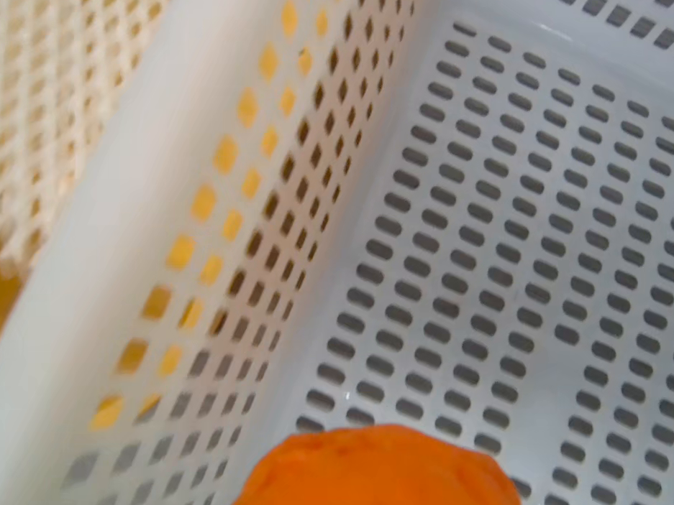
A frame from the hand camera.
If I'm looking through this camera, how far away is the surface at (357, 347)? 185 millimetres
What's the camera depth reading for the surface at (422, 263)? 189 millimetres
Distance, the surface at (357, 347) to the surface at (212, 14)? 125 millimetres
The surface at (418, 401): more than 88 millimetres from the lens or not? yes
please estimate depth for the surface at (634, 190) 192 millimetres
